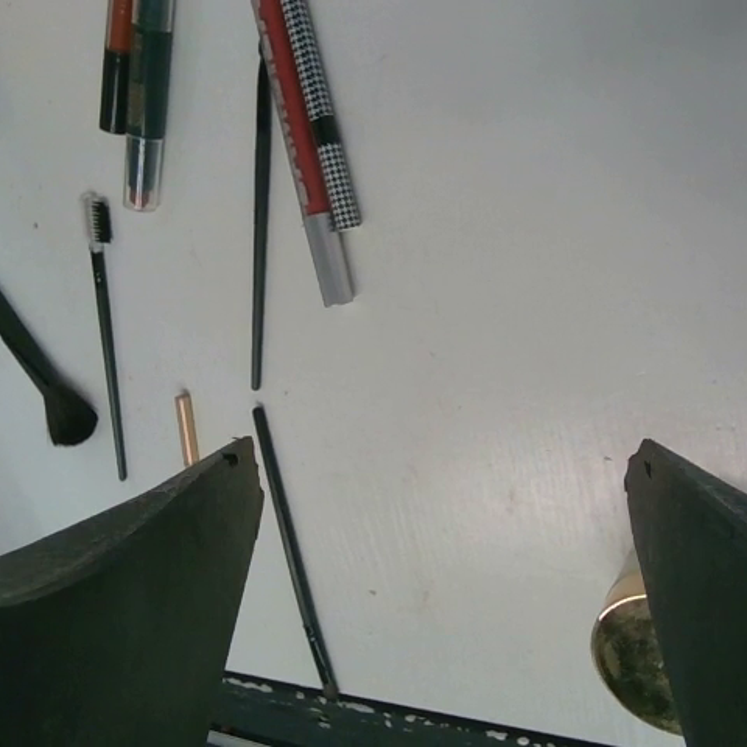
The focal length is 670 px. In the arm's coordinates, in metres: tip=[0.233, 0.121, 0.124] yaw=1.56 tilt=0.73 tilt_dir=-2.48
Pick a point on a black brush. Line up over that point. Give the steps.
Black brush: at (72, 416)
Spot straight below the gripper: (600, 324)
Gap right in the image ~ -0.327 m
Gap up in the image ~ -0.103 m
Image right, in the arm's axes = (cos(yaw), sin(yaw)) = (cos(1.56), sin(1.56)) = (0.011, 1.000)
Image up, in the arm's axes = (-sin(yaw), cos(yaw)) = (-1.000, 0.011)
Move = gap right * image right + gap up * image up = -0.327 * (0.011, 1.000) + (-0.103) * (-1.000, 0.011) = (0.099, -0.328) m
Target = tip + move = (0.233, 0.121) + (0.099, -0.328) = (0.332, -0.207) m
Distance to move = sqrt(0.099**2 + (-0.328)**2) = 0.343 m
Lined up before the move (within 0.02 m)? 0.343 >= 0.02, so no
